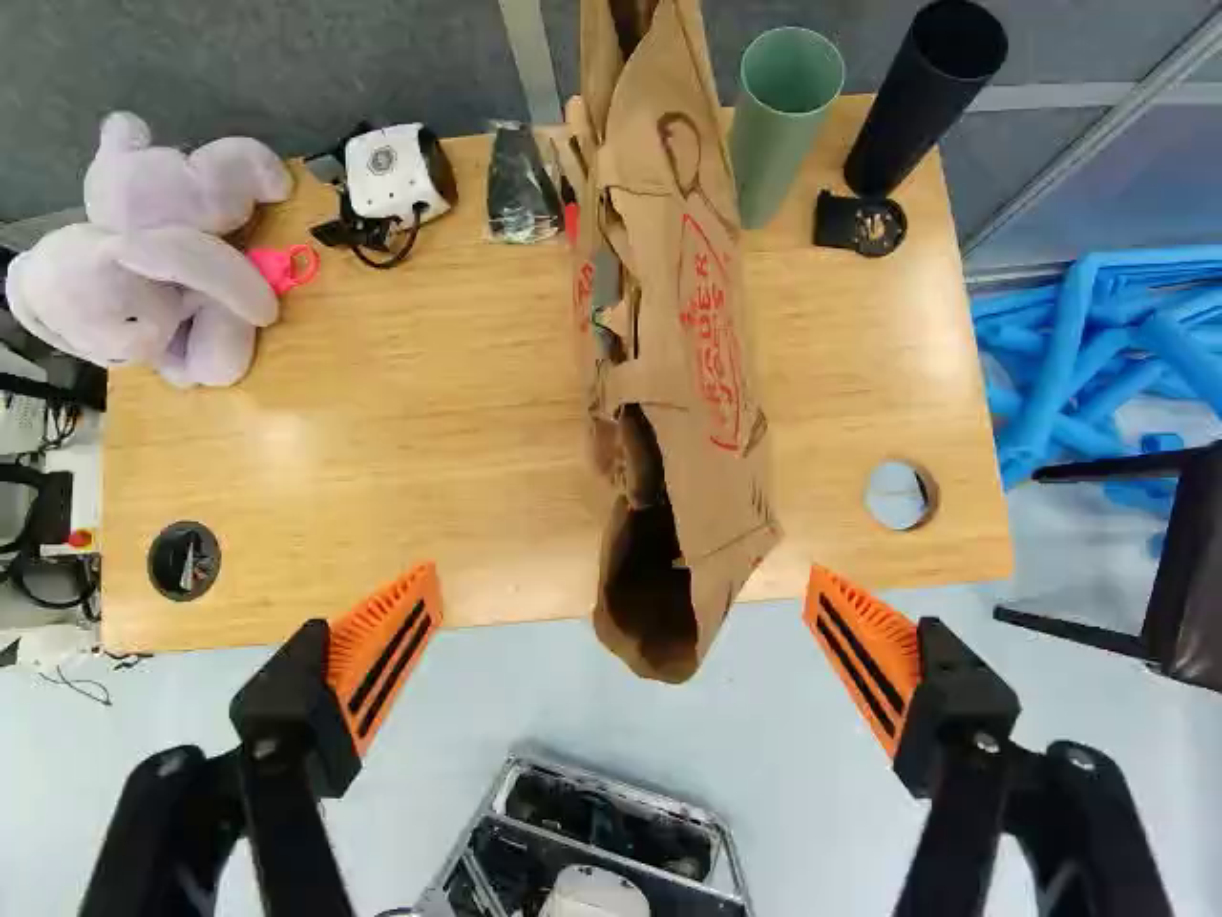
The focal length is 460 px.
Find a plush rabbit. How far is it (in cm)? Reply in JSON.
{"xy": [163, 256], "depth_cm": 41.1}
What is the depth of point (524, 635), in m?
1.202
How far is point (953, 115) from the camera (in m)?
0.419
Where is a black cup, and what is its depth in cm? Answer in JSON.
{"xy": [925, 96], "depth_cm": 40.3}
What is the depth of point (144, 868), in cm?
7.8
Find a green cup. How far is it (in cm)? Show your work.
Pixel: (779, 119)
Edges: (735, 107), (812, 146)
Apparent size = sqrt((812 - 735)**2 + (146 - 107)**2) = 86 px
Real size ~ 7.8 cm
Depth = focal length * real size / apparent size = 460 * 7.8 / 86 = 41.7 cm
